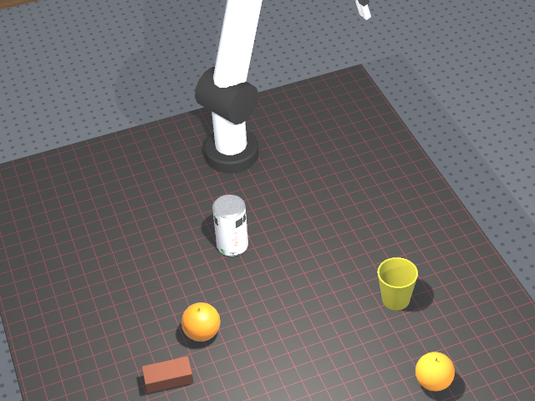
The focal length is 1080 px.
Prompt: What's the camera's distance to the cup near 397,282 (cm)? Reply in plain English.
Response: In camera coordinates, the cup near 397,282 has a depth of 214 centimeters.

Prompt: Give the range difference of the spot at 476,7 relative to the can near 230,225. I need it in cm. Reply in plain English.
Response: The depth offset of the spot at 476,7 relative to the can near 230,225 is 187 centimeters.

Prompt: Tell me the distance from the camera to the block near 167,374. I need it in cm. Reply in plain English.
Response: The scene depth at the block near 167,374 is 199 centimeters.

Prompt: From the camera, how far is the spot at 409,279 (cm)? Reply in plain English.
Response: Along the camera's viewing axis, the spot at 409,279 is 211 centimeters out.

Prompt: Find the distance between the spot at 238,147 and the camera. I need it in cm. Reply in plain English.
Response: The depth of the spot at 238,147 is 239 centimeters.

